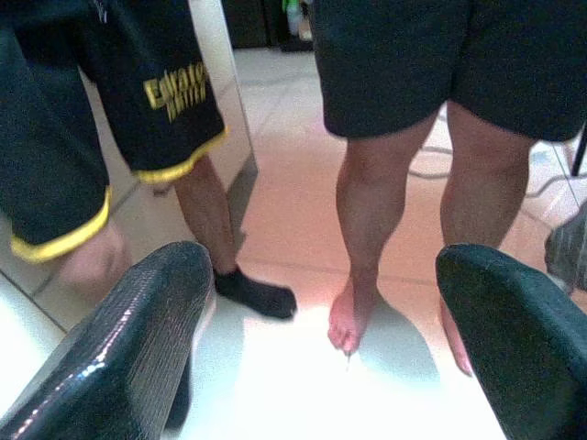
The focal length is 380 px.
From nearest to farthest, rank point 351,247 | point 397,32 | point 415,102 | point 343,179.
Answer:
1. point 397,32
2. point 415,102
3. point 343,179
4. point 351,247

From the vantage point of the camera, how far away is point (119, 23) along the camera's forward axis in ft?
1.385

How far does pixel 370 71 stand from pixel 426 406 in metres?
0.596

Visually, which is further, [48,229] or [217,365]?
[217,365]

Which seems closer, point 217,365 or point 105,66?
point 105,66

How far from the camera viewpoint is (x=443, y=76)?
43.7 centimetres

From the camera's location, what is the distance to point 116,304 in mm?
66

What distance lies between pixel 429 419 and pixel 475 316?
2.291ft

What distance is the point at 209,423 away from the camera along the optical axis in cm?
70.8

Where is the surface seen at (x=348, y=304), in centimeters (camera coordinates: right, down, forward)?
(11.6, 17.7, 80.3)

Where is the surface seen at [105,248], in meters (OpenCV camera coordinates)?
(-0.245, 0.035, 0.485)

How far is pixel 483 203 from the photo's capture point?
1.951ft

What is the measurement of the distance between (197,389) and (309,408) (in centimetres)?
23.1

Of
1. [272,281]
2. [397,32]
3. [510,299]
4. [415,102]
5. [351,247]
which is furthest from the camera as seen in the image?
[272,281]

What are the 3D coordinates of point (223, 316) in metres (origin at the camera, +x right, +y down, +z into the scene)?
(-0.167, 0.220, 0.873)

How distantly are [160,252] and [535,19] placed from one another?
423 millimetres

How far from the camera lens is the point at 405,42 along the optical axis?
15.14 inches

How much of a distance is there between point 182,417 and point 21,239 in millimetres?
471

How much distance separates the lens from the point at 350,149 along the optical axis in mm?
557

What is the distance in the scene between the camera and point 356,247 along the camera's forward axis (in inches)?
28.86

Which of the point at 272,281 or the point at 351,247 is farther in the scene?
the point at 272,281

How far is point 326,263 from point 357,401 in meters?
0.346

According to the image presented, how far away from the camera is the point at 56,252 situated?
0.433 m
